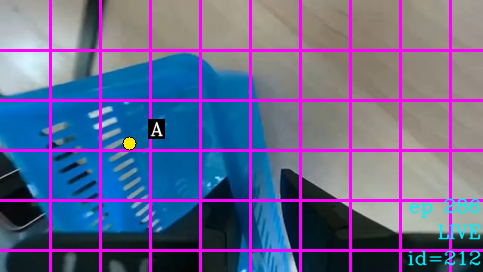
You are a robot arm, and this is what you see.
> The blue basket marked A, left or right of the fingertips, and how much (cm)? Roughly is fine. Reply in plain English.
8 centimeters to the left or so.
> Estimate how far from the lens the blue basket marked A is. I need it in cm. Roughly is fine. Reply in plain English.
Looks like 15 centimeters.
